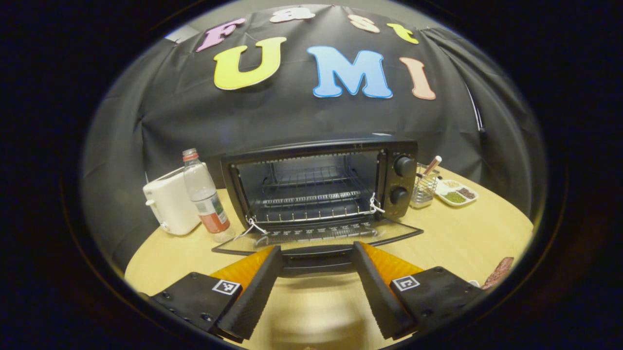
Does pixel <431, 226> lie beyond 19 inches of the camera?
No
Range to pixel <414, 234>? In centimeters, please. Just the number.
24.7
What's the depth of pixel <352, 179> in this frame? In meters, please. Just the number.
0.424
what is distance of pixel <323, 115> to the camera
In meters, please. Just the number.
0.537
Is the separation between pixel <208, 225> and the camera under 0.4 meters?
Yes
